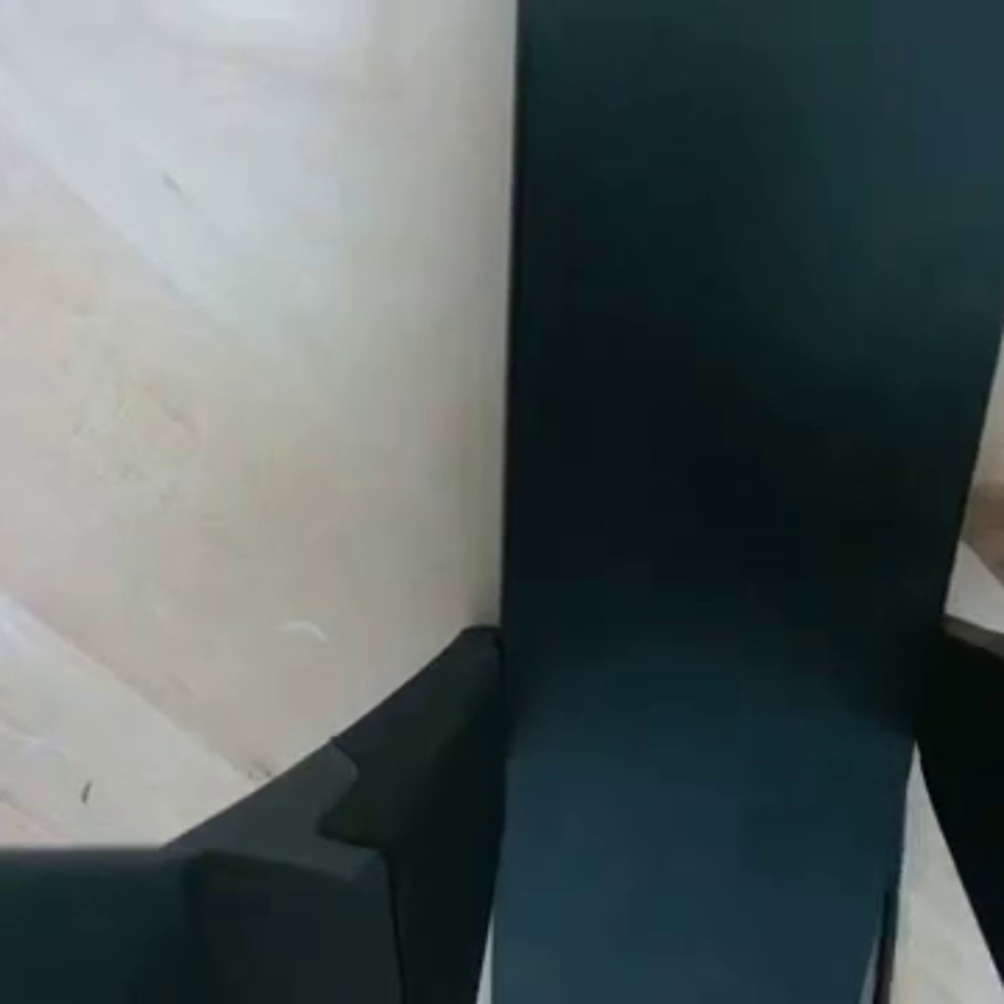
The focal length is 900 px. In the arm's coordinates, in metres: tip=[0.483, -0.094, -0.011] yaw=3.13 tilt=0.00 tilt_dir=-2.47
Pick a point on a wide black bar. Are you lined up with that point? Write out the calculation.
Wide black bar: pixel (782, 143)
Where the gripper would land: (695, 661)
Error right in the image ≈ 0.003 m
Error up in the image ≈ 0.058 m
Image right, in the arm's axes = (cos(yaw), sin(yaw)) = (cos(3.13), sin(3.13)) = (-1.000, 0.012)
Image up, in the arm's axes = (-sin(yaw), cos(yaw)) = (-0.012, -1.000)
Move = error right * image right + error up * image up = 0.003 * (-1.000, 0.012) + 0.058 * (-0.012, -1.000) = (-0.004, -0.058) m
New position = tip + move = (0.483, -0.094) + (-0.004, -0.058) = (0.479, -0.152) m
Length of the move = sqrt((-0.004)^2 + (-0.058)^2) = 0.058 m
Lined up (within 0.02 m)? 0.058 >= 0.02, so no
